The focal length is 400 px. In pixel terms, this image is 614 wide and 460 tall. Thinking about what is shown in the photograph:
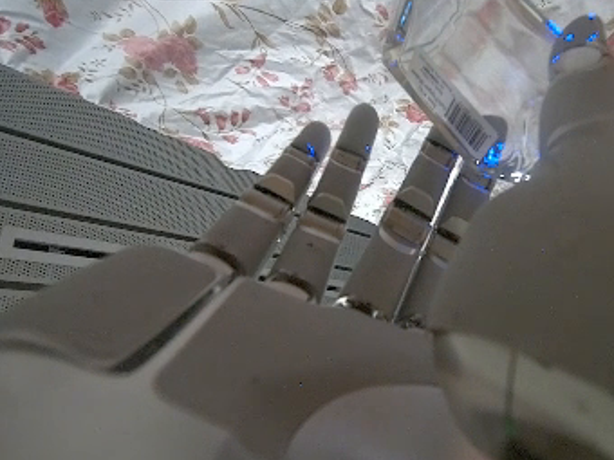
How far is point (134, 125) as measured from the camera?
4.843 ft

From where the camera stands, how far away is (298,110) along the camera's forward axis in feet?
2.141

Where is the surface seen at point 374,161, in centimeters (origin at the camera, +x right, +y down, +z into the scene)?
(13.6, -12.4, 77.6)

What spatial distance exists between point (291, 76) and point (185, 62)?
0.146 m

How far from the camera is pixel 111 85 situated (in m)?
0.663

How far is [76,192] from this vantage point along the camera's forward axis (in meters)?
1.378

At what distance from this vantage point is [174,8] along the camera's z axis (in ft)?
1.762

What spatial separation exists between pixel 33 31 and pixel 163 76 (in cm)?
14.4

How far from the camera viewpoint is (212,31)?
566 millimetres

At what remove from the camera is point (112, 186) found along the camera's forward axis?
1423 millimetres

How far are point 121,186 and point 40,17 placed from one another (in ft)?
2.984

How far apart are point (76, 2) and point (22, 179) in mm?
927

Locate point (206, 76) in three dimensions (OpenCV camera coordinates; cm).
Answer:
(-13.6, -20.6, 62.2)

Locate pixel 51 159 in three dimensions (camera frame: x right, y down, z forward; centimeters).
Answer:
(-71.0, -19.3, 136.0)

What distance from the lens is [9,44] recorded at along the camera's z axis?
608 mm

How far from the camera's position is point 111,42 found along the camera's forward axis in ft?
1.936
